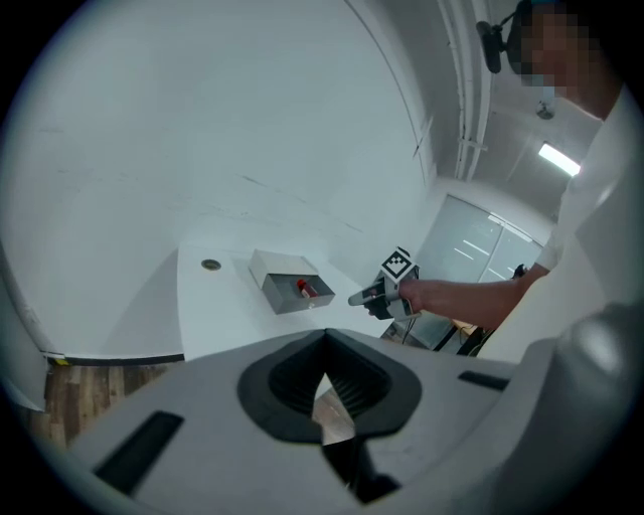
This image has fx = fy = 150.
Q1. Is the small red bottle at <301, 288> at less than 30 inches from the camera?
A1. yes

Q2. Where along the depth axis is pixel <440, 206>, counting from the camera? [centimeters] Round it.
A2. 198 centimeters

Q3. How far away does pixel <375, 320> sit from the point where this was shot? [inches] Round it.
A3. 24 inches

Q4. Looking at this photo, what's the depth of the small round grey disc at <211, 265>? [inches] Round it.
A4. 18 inches

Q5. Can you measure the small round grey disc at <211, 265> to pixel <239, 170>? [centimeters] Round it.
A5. 34 centimeters

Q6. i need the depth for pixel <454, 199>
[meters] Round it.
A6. 1.85 meters

